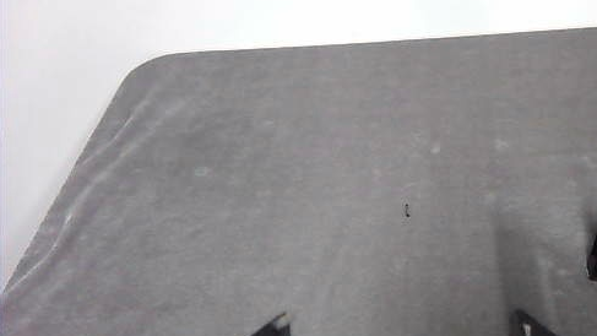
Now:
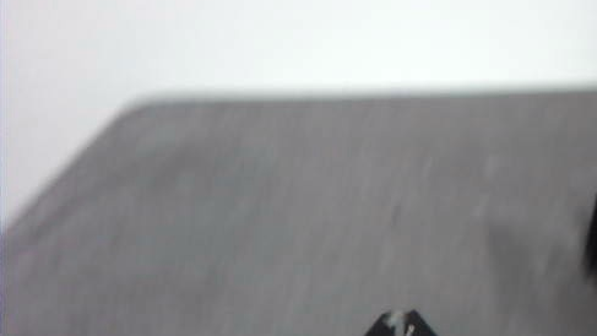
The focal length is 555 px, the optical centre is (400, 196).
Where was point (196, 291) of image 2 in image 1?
[224, 299]
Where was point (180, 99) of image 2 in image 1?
[184, 59]
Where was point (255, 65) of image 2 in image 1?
[256, 22]
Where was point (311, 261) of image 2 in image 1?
[329, 264]
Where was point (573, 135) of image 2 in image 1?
[586, 100]
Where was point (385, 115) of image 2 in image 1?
[393, 76]
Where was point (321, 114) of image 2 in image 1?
[328, 76]
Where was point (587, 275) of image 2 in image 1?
[591, 278]
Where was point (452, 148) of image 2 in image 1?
[463, 121]
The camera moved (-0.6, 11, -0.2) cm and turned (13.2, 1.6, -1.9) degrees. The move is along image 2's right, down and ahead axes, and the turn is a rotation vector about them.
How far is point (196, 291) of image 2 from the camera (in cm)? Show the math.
In image 1: (224, 299)
Lens distortion: small
Corrected for the turn = (224, 299) rotated by (-13.2, -1.6, 1.9) degrees = (187, 435)
Shift in y = 435 - 291 = 144 px
Pixels from centre = 435 - 196 = 239 px
Depth = (focal length * move down - pixels from centre * move ahead) / shift = (555 * 11 - 239 * (-0.2)) / 144 = (6105 - (-47.8)) / 144 = 6152.8 / 144 = 42.7 cm
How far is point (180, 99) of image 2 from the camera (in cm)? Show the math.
In image 1: (184, 59)
Lens distortion: small
Corrected for the turn = (184, 59) rotated by (-13.2, -1.6, 1.9) degrees = (175, 182)
Shift in y = 182 - 99 = 83 px
Pixels from centre = 182 - 196 = -14 px
Depth = (focal length * move down - pixels from centre * move ahead) / shift = (555 * 11 - (-14) * (-0.2)) / 83 = (6105 - 2.8) / 83 = 6102.2 / 83 = 73.5 cm
